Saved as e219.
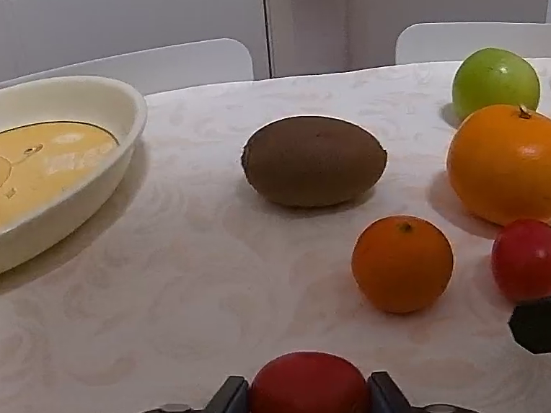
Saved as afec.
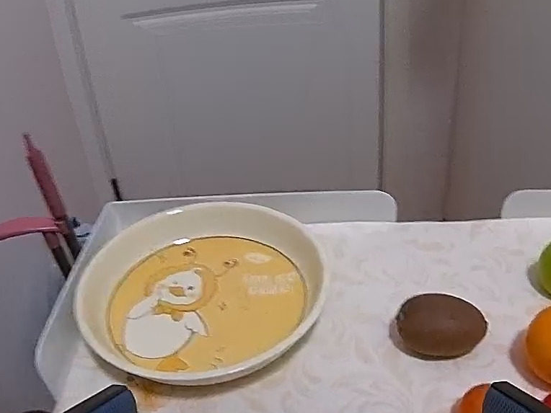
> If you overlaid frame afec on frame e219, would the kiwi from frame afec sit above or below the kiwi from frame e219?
Below
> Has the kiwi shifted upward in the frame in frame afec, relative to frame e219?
No
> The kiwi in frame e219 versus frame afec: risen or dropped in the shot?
Risen
